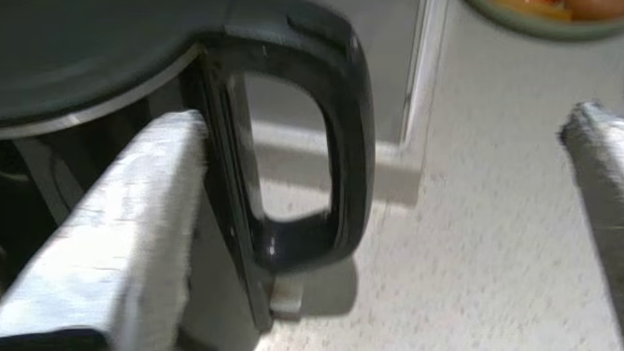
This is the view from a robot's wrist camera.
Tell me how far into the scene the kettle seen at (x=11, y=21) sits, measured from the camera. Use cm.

Depth: 19.9 cm.

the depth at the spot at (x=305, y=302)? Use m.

Around 0.387 m.

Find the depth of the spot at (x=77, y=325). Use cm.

8.1 cm.

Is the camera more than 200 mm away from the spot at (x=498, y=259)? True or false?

true

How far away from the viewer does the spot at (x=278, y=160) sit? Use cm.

Around 43.2 cm.

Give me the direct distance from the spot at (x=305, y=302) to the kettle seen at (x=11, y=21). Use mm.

Looks like 247 mm.

